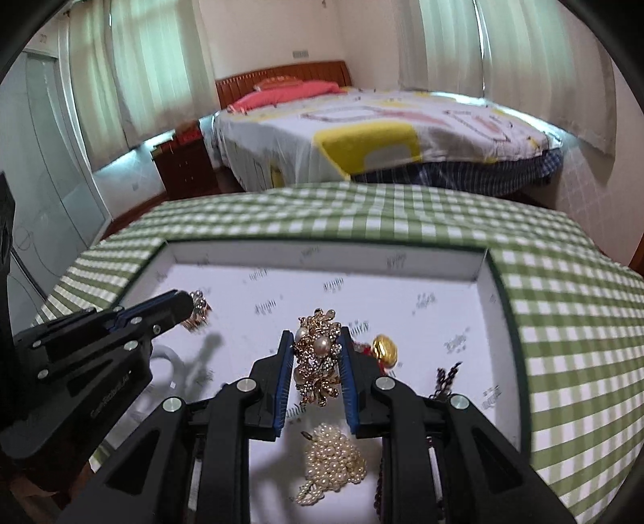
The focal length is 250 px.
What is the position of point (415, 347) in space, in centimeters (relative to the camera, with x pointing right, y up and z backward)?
(6.9, -4.8, -15.3)

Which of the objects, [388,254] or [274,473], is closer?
[274,473]

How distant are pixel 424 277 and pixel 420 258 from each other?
19 millimetres

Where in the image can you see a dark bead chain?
(445, 377)

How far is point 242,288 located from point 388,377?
16.8cm

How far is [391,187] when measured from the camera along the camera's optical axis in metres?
0.36

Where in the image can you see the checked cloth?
[564,323]

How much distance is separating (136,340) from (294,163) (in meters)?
0.43

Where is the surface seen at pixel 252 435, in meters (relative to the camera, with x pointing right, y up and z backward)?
(-0.019, -0.049, -0.064)

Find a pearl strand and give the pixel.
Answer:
(334, 464)

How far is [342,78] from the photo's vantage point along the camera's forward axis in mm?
1994

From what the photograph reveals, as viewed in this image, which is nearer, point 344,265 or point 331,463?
point 331,463

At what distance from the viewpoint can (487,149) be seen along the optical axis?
49.5 centimetres

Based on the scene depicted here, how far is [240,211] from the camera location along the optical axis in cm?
34.2

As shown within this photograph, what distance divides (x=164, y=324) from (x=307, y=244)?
0.13 m

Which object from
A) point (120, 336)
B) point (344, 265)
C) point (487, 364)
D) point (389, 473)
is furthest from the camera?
point (344, 265)

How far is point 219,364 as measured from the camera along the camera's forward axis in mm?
166

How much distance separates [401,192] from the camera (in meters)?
0.35

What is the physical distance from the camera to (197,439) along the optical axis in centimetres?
6.1

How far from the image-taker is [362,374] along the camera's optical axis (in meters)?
0.08
